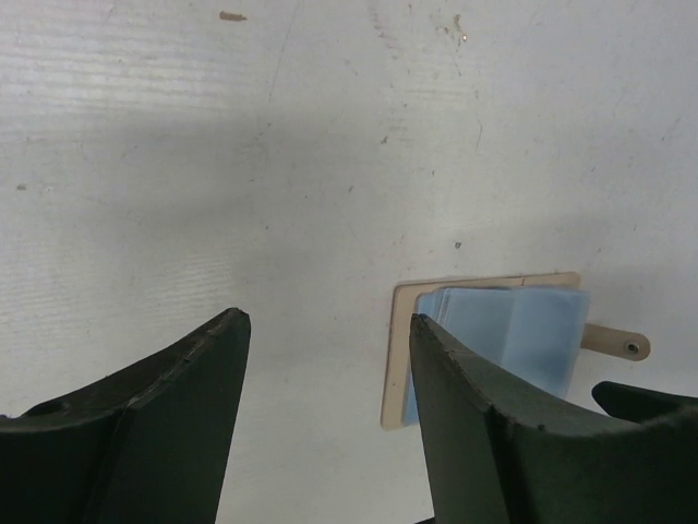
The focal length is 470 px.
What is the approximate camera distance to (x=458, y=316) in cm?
31.4

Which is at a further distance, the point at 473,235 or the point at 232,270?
the point at 473,235

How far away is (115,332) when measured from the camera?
0.240 m

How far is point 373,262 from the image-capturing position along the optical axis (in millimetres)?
289

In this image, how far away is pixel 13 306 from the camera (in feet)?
0.718

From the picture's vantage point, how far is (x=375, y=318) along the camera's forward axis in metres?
0.300

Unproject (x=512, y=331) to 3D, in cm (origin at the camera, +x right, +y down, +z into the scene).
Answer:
(11.5, 4.9, 33.3)

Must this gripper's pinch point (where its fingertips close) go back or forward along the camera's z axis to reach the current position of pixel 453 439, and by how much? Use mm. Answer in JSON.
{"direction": "back", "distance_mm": 59}

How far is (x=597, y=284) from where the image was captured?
0.371 m

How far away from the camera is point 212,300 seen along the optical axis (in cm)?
25.6

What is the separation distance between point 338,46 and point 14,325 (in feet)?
0.695

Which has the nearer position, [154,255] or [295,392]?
[154,255]

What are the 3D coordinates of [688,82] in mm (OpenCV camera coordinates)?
(253, -133, 352)

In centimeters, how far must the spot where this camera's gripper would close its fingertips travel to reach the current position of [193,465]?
6.2

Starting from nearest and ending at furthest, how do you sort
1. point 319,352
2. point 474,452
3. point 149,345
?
point 474,452, point 149,345, point 319,352

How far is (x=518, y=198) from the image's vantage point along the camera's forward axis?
319 millimetres

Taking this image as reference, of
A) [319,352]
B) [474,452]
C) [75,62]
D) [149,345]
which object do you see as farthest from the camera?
[319,352]

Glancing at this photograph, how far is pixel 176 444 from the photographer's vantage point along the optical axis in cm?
8.7

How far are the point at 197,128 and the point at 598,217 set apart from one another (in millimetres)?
289

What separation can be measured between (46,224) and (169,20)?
0.110m

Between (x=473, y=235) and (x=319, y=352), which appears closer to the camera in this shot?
(x=319, y=352)

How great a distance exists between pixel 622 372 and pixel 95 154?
1.427 feet

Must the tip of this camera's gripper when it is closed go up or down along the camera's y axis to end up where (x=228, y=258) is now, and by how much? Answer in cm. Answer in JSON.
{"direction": "up", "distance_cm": 2.1}

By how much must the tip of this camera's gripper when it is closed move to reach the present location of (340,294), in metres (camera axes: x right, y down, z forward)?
(0.002, 0.001, 0.136)

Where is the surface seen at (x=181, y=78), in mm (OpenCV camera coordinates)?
(-79, -87, 222)

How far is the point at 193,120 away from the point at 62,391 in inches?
6.03

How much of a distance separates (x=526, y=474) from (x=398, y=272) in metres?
0.244
